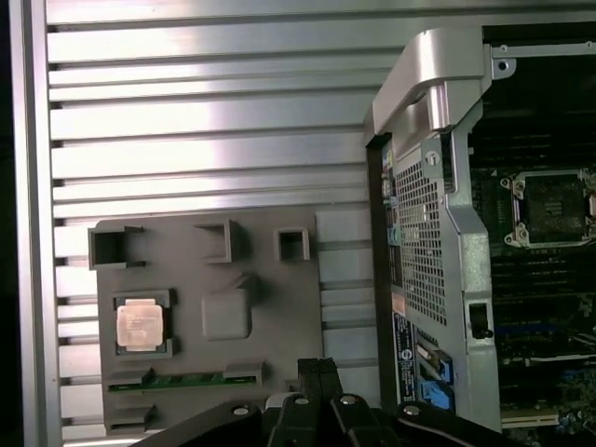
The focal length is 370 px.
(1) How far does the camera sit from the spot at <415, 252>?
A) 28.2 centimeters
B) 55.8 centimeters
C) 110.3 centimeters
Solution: A)
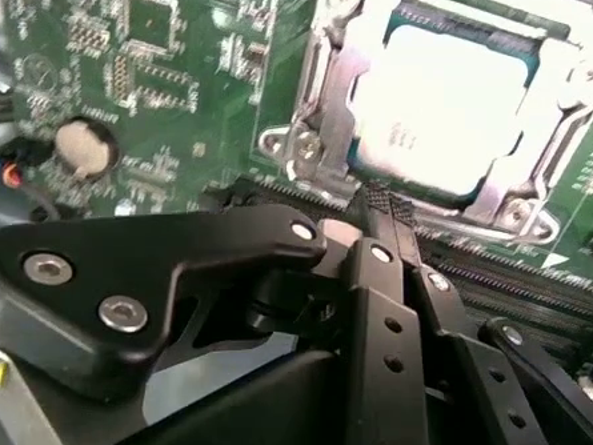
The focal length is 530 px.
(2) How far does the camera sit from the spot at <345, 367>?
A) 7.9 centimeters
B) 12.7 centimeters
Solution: A)
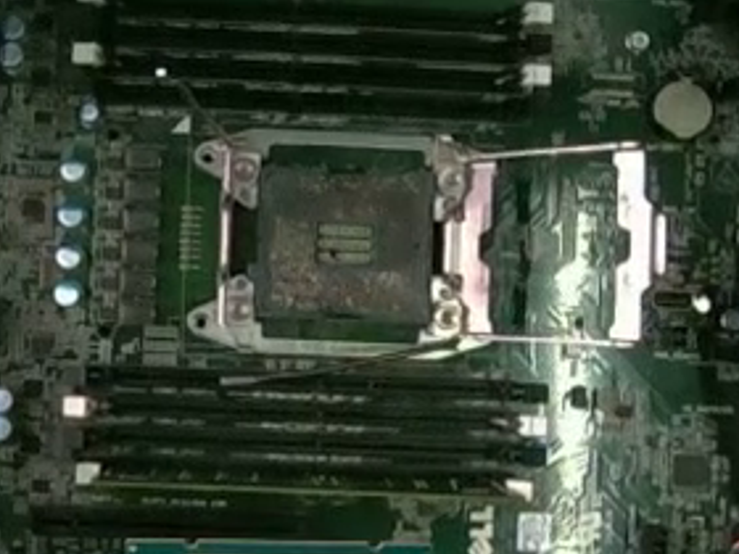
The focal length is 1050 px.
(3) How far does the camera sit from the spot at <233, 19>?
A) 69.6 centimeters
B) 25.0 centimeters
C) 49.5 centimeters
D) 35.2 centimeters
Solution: D)
